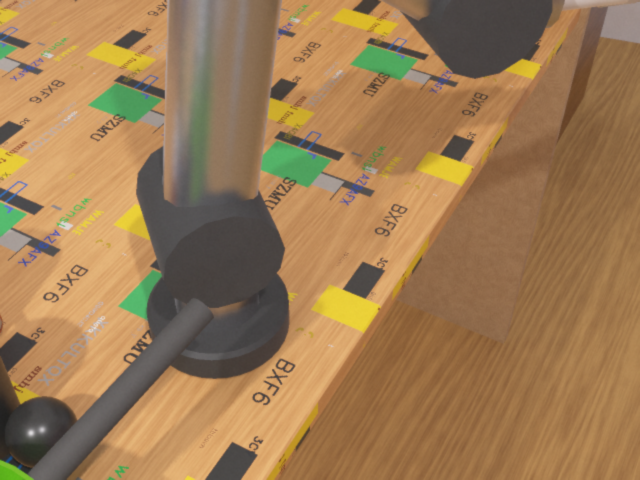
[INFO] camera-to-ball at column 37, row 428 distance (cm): 66
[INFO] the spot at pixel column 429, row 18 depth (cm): 64
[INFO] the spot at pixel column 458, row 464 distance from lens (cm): 157
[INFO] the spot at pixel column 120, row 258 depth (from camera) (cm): 86
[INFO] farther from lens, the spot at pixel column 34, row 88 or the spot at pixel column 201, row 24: spot at pixel column 34, row 88
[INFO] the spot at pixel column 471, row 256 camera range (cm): 166
